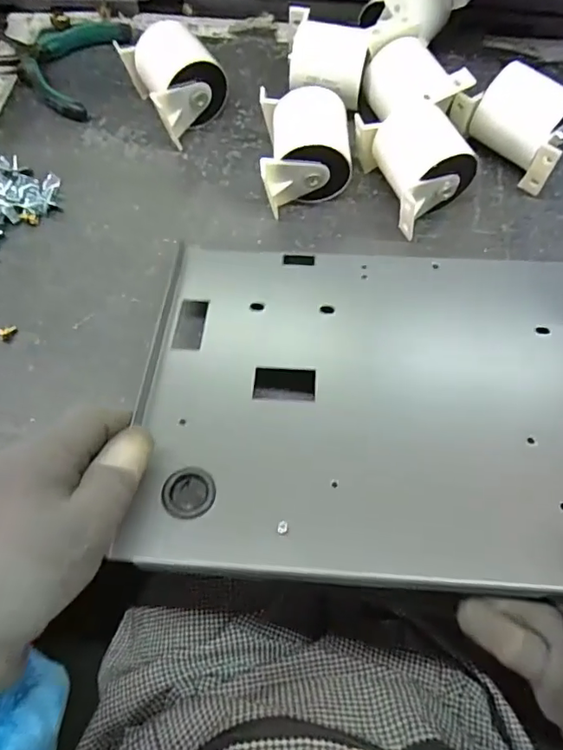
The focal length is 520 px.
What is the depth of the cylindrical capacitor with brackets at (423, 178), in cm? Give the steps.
Edge pixels: (398, 226), (475, 153)
Actual size ≈ 8.6 cm
Size in pixels = √((475 - 398)² + (226 - 153)²) = 106 px
Depth = focal length · actual size / size in pixels = 520 · 8.6 / 106 = 42.2 cm
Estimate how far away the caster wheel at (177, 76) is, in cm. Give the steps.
Edge pixels: (144, 30), (209, 121)
Actual size ≈ 10.1 cm
Size in pixels = √((209 - 144)² + (121 - 30)²) = 112 px
Depth = focal length · actual size / size in pixels = 520 · 10.1 / 112 = 46.9 cm
